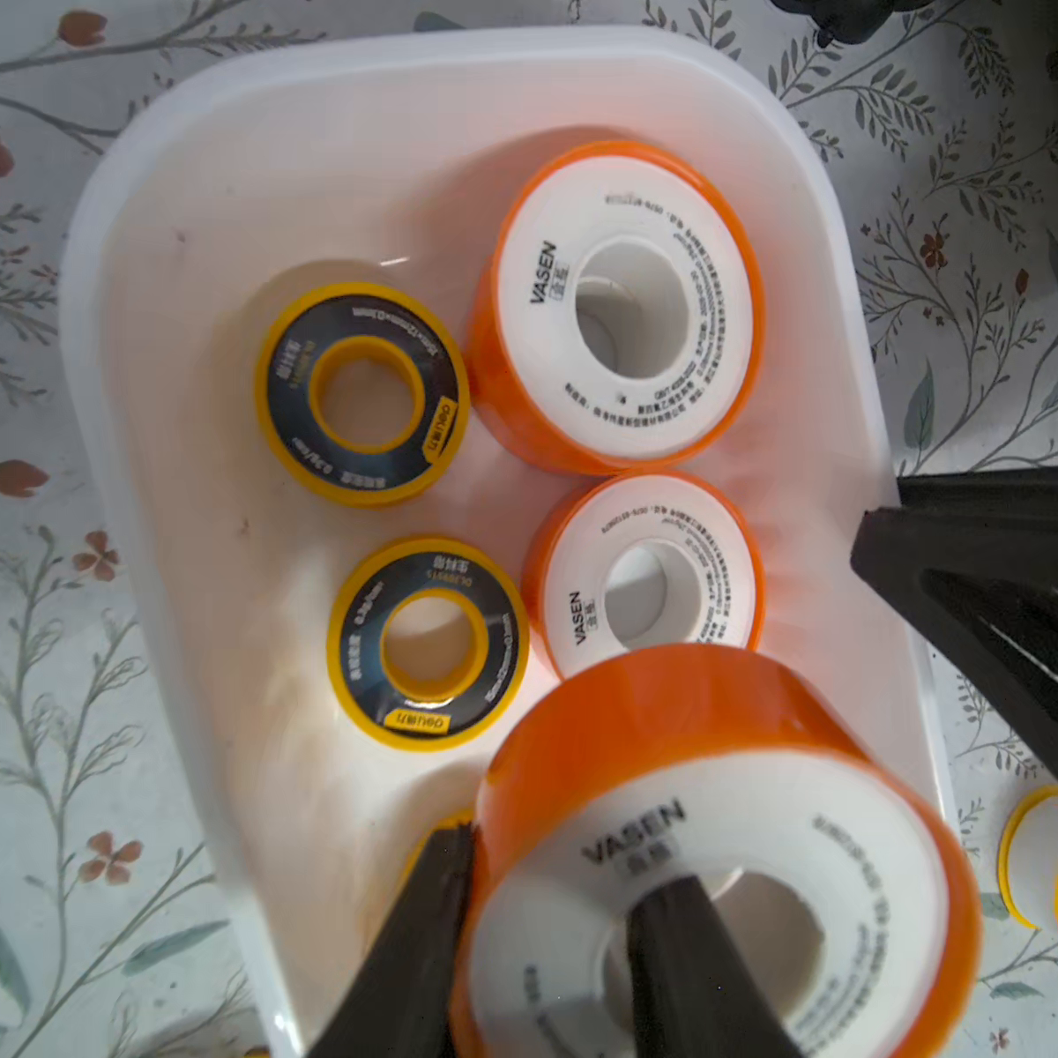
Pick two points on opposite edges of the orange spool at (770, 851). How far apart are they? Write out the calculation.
Physical span ≈ 6.3 cm
Edges: (476, 851), (962, 851)
Span in pixels = 962 − 476 = 486 px
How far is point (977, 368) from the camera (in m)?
0.231
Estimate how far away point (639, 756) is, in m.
0.069
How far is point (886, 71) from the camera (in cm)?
21.5
